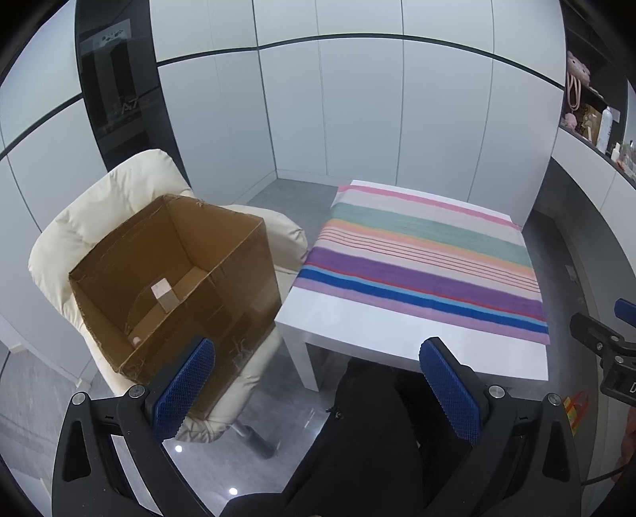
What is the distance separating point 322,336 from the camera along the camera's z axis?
39.5 cm

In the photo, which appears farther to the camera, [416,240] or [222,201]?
[222,201]

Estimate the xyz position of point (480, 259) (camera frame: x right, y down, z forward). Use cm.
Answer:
(38.6, -2.3, 48.3)

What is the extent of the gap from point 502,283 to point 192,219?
2.180 feet

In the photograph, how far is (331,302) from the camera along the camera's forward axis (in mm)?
437

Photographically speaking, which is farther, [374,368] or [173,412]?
[374,368]

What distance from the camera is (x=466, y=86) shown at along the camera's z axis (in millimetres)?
792

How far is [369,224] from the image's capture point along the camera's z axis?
1.913 feet

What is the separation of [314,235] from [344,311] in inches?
35.74

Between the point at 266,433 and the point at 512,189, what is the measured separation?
5.539 ft

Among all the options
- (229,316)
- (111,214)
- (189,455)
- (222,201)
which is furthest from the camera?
(222,201)

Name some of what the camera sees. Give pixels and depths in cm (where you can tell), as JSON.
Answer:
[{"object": "striped cloth", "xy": [424, 259], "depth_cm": 49.3}, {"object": "cream padded chair", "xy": [100, 206]}, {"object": "small pale wooden block", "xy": [164, 295], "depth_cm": 44.8}, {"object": "white table", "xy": [358, 333], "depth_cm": 39.1}, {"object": "open cardboard box", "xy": [174, 279], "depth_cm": 53.2}]

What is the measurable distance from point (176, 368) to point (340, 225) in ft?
1.77

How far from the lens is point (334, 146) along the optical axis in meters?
1.42

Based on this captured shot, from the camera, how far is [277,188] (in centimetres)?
167.9

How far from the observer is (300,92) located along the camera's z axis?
121.7 centimetres

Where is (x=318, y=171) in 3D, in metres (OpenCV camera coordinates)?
(0.015, -0.677, 1.603)

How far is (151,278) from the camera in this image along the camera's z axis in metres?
0.47
